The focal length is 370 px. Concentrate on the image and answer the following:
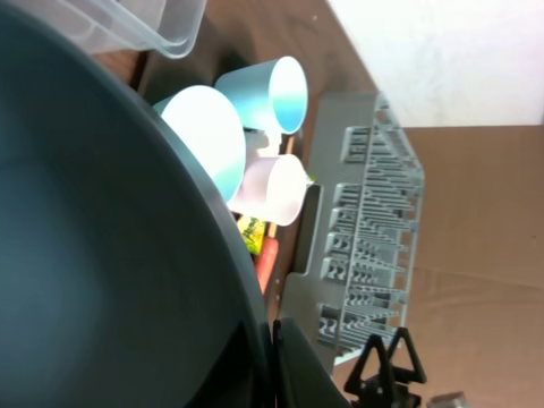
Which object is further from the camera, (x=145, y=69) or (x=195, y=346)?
(x=145, y=69)

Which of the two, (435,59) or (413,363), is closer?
(413,363)

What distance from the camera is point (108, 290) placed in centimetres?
12.0

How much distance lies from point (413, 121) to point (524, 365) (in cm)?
66.8

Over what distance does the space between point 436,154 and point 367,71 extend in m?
0.369

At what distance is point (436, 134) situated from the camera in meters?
1.057

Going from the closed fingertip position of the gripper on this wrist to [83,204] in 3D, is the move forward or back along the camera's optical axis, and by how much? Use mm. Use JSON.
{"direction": "forward", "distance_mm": 19}

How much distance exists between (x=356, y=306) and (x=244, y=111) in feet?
1.989

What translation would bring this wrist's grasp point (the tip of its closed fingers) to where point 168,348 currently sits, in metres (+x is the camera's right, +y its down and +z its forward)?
(-0.031, 0.012, 0.022)

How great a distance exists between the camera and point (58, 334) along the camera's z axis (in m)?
0.128

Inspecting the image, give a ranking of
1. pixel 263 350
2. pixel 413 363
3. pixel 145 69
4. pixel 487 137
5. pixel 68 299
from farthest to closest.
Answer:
pixel 487 137 → pixel 413 363 → pixel 145 69 → pixel 68 299 → pixel 263 350

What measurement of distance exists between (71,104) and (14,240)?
0.188ft

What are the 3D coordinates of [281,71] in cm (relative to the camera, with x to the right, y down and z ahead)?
(1.0, -13.6, 37.9)

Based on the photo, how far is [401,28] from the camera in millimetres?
672

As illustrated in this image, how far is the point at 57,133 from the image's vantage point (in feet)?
0.350

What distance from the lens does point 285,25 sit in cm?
52.2

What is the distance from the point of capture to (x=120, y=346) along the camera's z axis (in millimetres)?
122

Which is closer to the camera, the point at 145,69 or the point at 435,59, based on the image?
the point at 145,69

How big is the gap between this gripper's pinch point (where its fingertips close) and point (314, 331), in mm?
489

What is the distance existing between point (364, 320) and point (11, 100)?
868mm

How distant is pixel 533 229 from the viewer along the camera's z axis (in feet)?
2.948

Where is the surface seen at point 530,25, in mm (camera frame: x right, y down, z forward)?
(436, -301, 620)

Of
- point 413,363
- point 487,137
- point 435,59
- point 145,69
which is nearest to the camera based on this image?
point 145,69

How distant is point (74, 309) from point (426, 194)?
1043 mm

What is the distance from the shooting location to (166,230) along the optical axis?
0.355 feet

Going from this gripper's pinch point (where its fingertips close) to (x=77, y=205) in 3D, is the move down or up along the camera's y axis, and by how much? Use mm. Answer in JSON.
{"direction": "up", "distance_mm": 33}

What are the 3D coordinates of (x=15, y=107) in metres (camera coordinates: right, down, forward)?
(-0.075, -0.028, 0.105)
